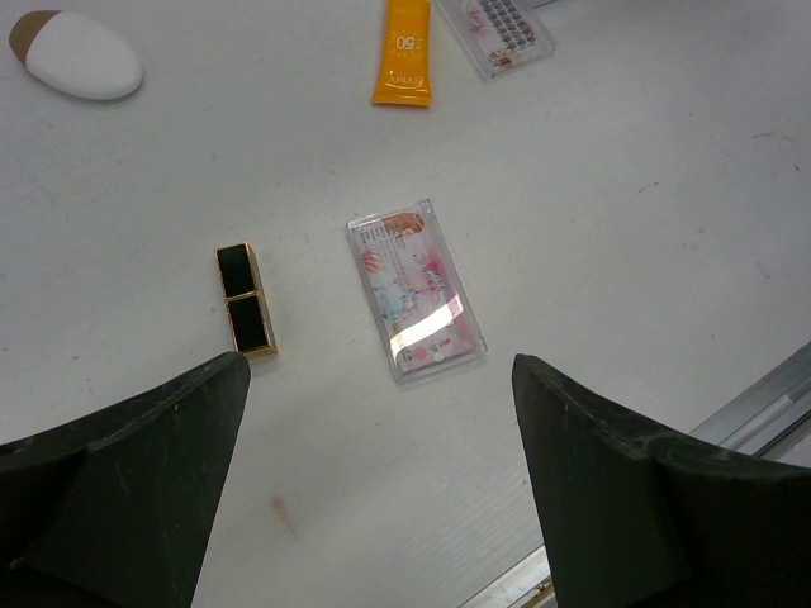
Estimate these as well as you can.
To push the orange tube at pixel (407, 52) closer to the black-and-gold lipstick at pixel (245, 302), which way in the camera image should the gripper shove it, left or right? left
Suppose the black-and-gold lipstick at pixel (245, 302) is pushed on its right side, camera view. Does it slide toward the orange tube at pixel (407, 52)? no
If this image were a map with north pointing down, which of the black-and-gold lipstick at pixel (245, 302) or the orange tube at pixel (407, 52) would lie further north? the black-and-gold lipstick
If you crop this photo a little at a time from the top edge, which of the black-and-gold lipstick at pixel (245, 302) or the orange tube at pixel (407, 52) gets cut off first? the orange tube
